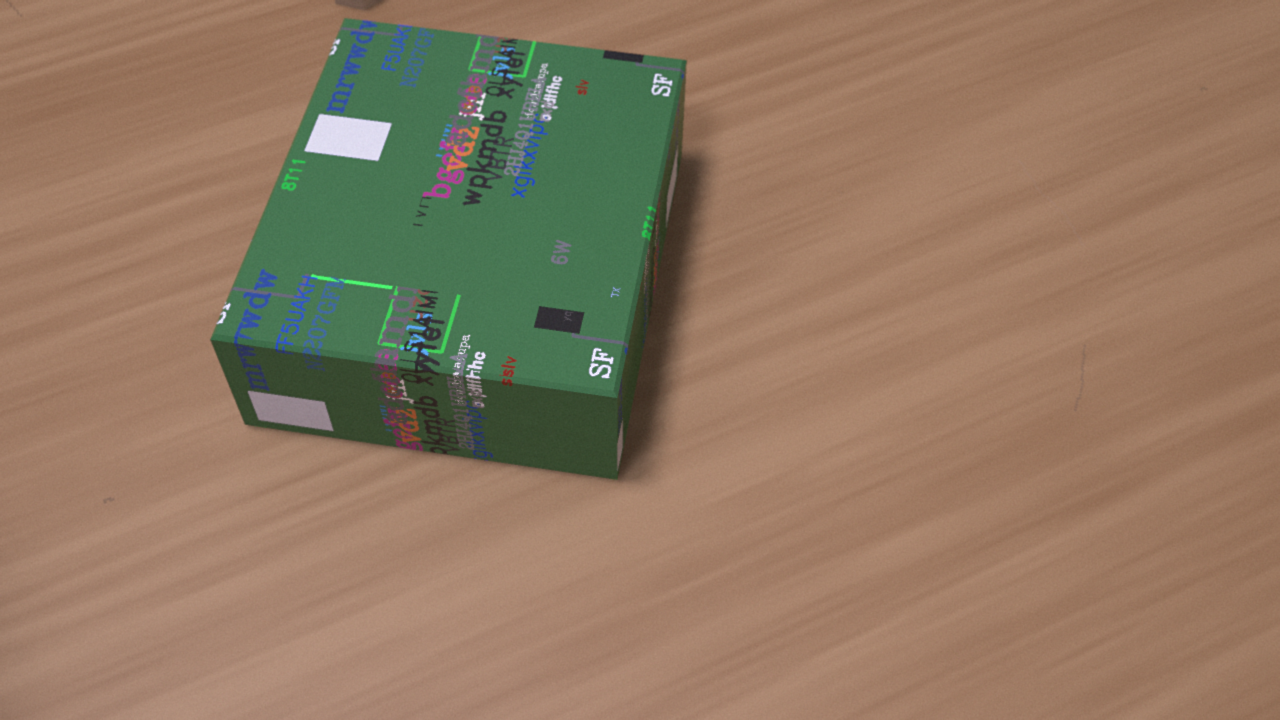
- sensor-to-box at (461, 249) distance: 10.0 in.
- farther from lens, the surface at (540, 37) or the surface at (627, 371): The surface at (540, 37).
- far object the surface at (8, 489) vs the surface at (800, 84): The surface at (800, 84).
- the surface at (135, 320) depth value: 11.0 in.
